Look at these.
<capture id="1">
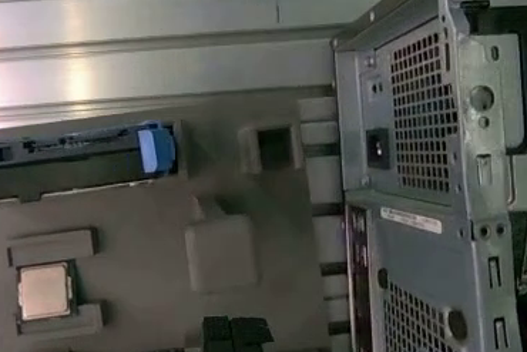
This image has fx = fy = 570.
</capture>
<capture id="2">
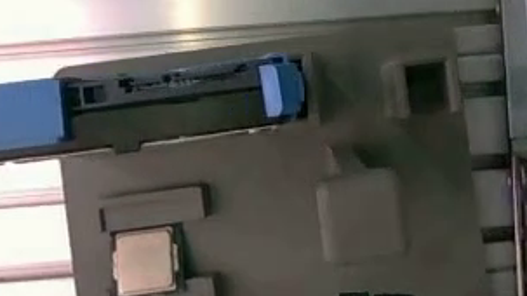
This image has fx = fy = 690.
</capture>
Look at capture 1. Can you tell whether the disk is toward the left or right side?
Left.
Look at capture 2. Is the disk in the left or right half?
Left.
